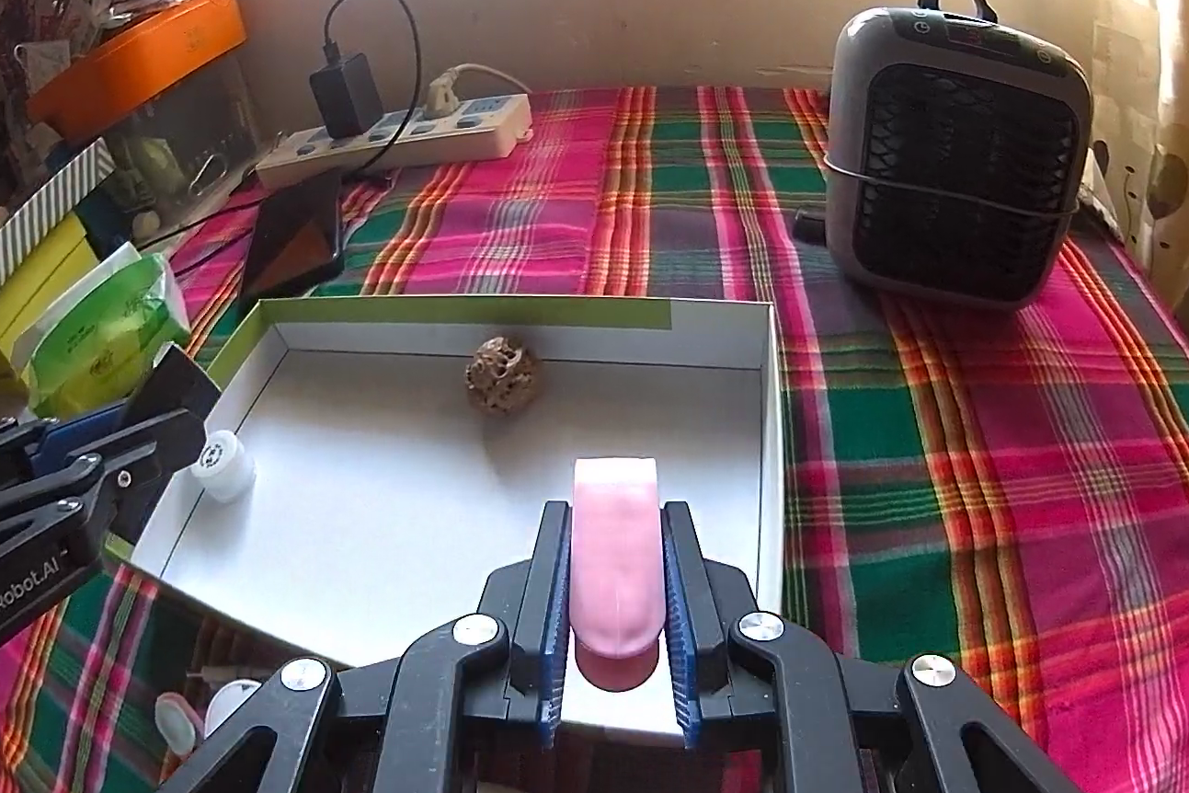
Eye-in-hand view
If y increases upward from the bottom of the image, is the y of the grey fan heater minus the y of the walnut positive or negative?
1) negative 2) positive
2
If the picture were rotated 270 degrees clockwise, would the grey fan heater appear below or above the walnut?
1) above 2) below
1
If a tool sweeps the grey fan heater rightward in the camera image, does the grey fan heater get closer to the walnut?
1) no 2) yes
1
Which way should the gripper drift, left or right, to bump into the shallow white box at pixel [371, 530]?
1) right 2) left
2
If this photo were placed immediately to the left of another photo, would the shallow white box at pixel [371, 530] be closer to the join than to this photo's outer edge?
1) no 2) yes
1
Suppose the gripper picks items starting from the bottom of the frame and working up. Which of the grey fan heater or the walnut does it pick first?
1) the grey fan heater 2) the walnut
2
